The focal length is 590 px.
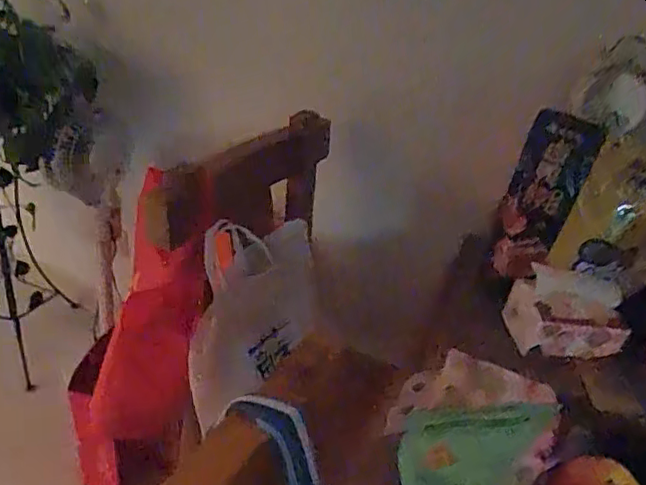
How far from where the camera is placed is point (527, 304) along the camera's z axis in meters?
0.780

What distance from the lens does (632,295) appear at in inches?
30.87

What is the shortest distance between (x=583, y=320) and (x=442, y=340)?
185mm

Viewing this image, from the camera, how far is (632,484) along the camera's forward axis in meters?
0.636

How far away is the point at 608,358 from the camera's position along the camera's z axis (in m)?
0.758

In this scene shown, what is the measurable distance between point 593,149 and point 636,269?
171 millimetres

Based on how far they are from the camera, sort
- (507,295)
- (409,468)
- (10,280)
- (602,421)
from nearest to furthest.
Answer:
(409,468) < (602,421) < (507,295) < (10,280)

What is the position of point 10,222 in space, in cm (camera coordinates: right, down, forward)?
(-68.7, -4.4, 129.6)

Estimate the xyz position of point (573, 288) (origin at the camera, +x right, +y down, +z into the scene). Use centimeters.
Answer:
(33.6, 6.2, 79.3)

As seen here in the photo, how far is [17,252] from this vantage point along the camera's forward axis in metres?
1.400

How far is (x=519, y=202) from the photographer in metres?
0.783

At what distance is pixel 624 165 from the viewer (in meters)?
0.766

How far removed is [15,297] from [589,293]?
1356 millimetres

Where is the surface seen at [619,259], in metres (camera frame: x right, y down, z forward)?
(0.395, 0.023, 0.787)

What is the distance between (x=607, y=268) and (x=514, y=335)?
15.8 cm

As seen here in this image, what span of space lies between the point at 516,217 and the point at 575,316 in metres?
0.148

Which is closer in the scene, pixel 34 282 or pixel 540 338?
pixel 540 338

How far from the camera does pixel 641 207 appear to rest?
0.772 meters

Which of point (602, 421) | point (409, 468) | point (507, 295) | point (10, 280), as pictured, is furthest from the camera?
point (10, 280)

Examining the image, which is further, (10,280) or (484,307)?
(10,280)

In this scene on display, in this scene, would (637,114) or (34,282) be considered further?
(34,282)

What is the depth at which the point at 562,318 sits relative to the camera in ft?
2.421

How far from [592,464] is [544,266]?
260mm
